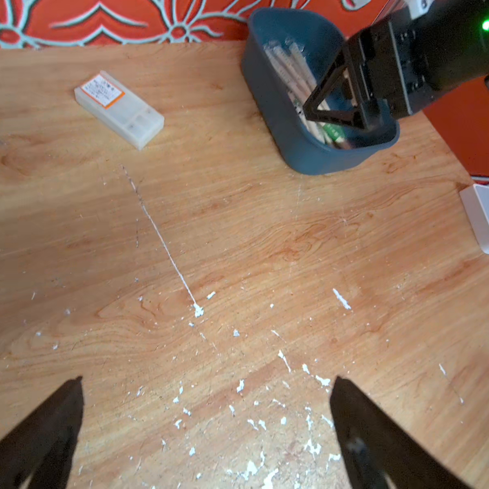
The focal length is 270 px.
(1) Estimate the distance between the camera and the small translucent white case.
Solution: approx. 321 mm
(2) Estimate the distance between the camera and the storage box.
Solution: approx. 335 mm
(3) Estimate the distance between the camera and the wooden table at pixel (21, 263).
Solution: approx. 251 mm
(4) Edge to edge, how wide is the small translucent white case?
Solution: approx. 52 mm
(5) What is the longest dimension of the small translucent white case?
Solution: approx. 101 mm
